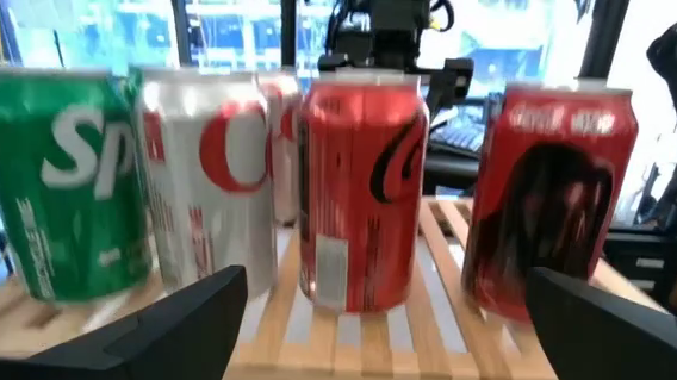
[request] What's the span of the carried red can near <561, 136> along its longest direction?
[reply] about 12 centimetres
